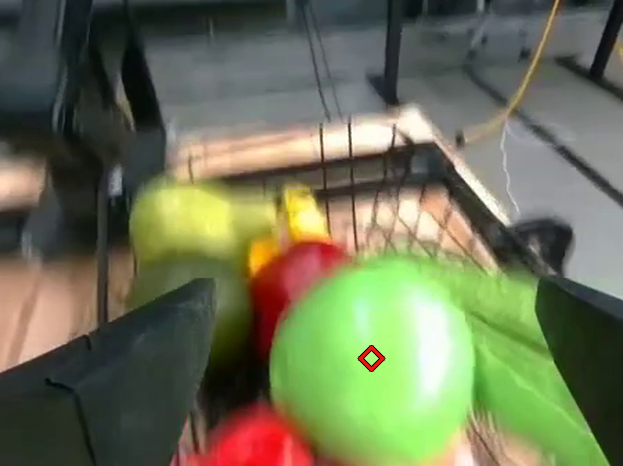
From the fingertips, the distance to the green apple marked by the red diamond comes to 1.9 in.
